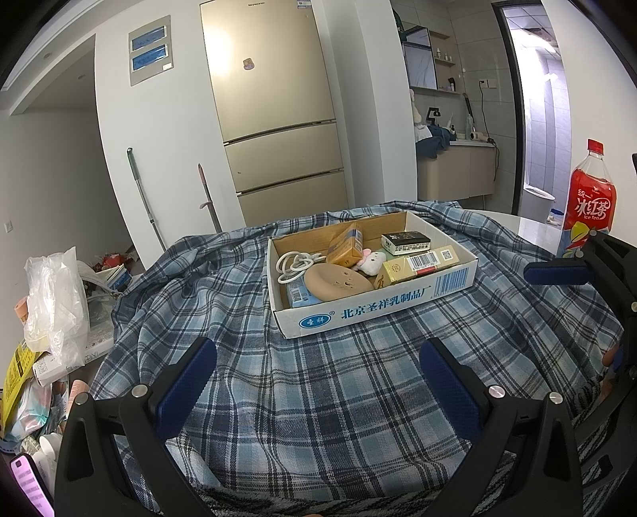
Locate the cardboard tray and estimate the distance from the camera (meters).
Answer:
(398, 306), 0.248 meters

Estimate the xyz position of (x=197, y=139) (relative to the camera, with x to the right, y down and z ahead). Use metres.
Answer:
(-0.773, -0.817, 1.258)

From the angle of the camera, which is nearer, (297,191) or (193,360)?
(193,360)

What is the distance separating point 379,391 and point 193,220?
1.67 metres

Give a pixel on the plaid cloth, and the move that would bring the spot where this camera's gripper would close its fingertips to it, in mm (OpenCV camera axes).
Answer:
[319,397], offset (0, 73, 53)

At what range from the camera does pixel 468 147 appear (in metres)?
1.24

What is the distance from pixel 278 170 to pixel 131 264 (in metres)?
2.61

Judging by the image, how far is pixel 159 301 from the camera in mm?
294

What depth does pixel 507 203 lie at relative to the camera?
1.53 meters

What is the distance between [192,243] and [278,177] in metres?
0.78

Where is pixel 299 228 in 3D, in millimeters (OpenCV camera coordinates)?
(-36, -74, 447)

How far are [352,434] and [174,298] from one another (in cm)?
31.0

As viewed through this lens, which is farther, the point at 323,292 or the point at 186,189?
the point at 186,189

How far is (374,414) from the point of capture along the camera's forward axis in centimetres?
16.2

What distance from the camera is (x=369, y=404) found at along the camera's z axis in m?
0.17

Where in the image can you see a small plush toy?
(370, 260)

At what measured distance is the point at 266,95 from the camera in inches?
33.49

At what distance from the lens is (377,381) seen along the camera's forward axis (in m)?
0.19

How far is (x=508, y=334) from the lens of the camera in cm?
19.1

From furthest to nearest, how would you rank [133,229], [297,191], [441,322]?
[133,229]
[297,191]
[441,322]
